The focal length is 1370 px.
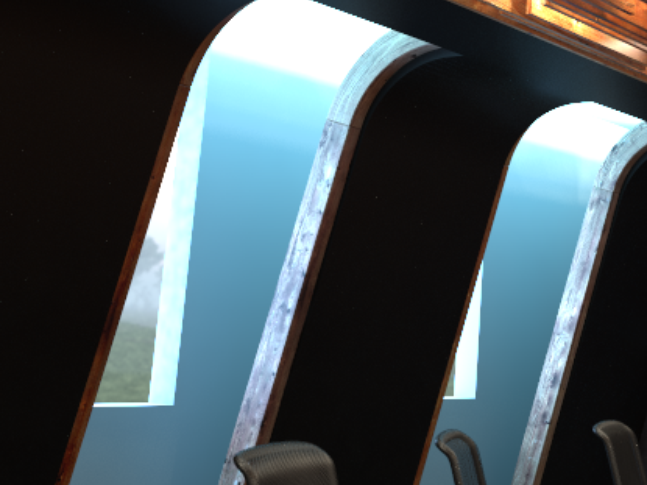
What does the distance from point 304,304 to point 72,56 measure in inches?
92.0

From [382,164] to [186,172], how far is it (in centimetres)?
130

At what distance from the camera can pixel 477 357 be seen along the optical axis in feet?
36.3

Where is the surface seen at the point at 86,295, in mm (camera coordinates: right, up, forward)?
(-1077, -222, 6636)

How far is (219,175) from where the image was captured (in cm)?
866

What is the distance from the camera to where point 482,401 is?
11.1 meters

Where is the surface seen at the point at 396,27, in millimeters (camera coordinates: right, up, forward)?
(358, 1069, 6825)

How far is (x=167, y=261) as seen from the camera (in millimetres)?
8598

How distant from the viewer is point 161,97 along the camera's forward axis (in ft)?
21.6

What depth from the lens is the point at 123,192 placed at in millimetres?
6604

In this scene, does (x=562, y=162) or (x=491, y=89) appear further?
(x=562, y=162)

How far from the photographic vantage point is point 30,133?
20.0 ft

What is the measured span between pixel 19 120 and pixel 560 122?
22.8 ft

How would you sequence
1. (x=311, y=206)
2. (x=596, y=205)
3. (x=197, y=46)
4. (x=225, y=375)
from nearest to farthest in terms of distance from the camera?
(x=197, y=46) < (x=311, y=206) < (x=225, y=375) < (x=596, y=205)

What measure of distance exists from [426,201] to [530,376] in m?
3.70

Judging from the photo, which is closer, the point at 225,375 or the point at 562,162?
the point at 225,375

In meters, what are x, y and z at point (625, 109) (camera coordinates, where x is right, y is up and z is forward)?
(1.97, 0.84, 8.83)

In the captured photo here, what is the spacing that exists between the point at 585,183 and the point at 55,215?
708 cm

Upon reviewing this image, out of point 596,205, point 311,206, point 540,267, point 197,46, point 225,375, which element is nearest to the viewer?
point 197,46

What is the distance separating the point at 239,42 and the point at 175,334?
1.83m

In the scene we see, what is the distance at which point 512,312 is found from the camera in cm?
1146

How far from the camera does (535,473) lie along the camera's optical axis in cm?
1055

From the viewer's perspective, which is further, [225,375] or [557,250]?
[557,250]
